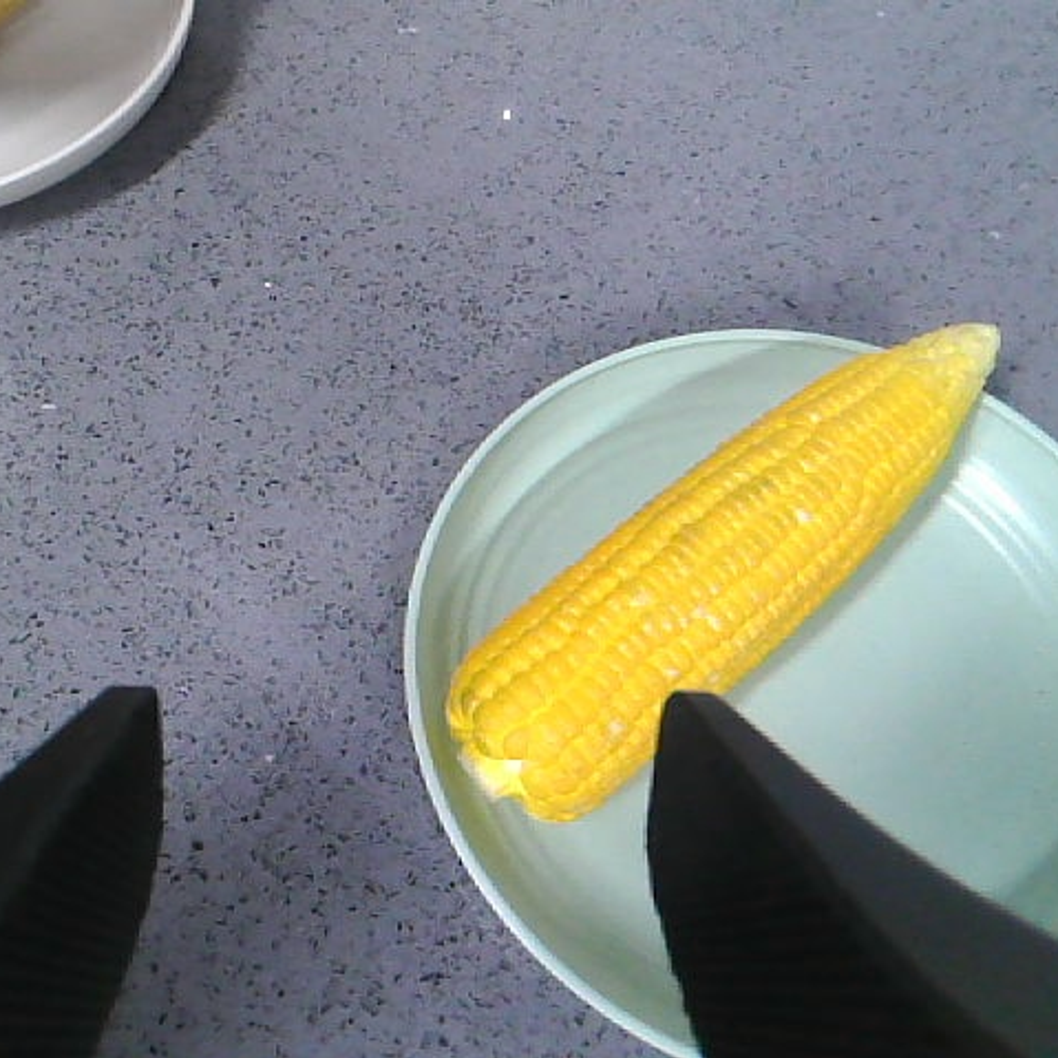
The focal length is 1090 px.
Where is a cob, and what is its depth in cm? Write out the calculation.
Position in the image: (696, 586)
Endpoints: (675, 485), (798, 623)
Size in pixels = √((798 − 675)² + (623 − 485)²) = 185 px
Real size ≈ 4.5 cm
Depth = focal length × real size ÷ size in pixels = 1090 × 4.5 ÷ 185 = 26.5 cm
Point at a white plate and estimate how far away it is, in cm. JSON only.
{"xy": [948, 694], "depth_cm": 28.9}
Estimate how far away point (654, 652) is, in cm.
25.1
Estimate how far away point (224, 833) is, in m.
0.283
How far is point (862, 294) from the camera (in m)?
0.356
